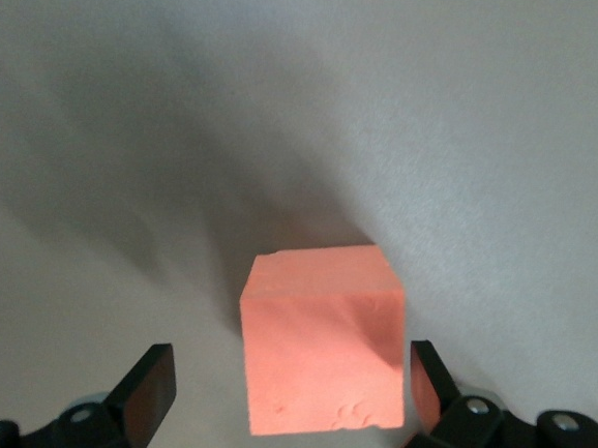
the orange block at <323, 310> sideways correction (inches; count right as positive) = +0.5
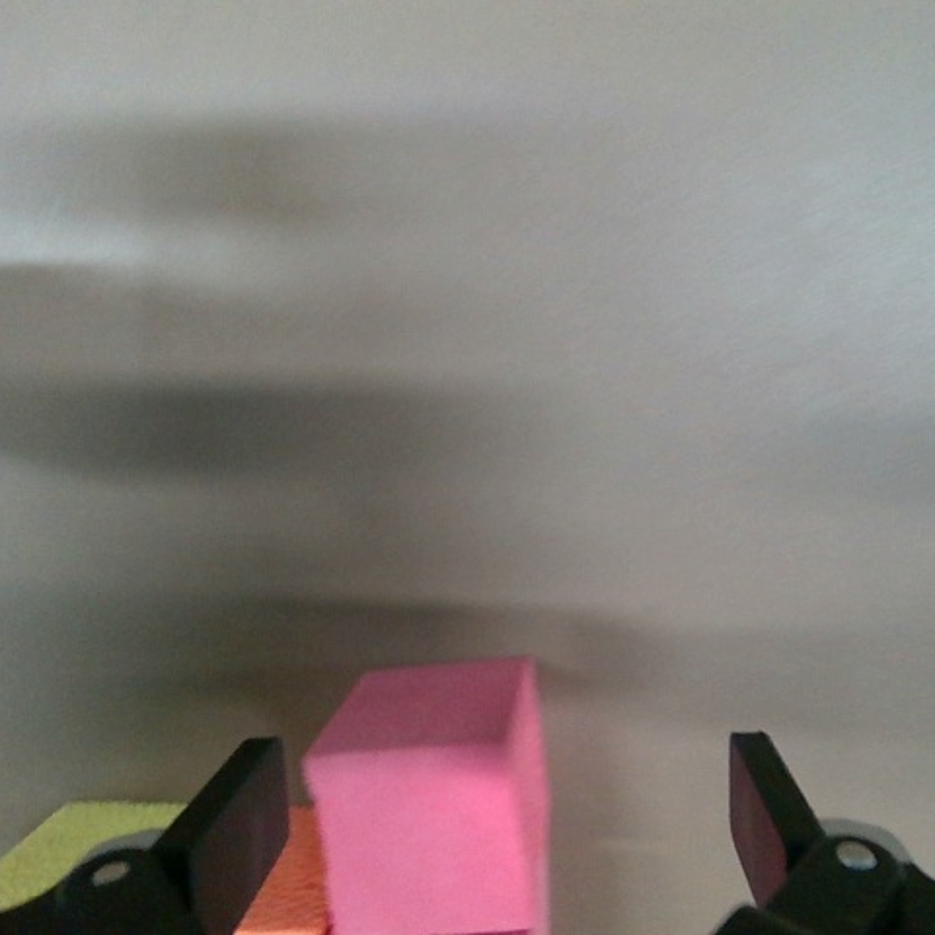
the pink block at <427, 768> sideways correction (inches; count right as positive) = -0.9
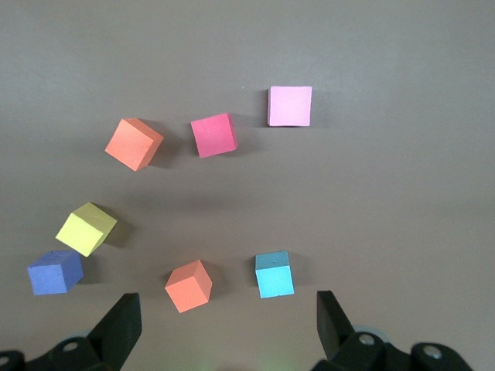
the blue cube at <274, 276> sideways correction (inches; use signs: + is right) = +2.3
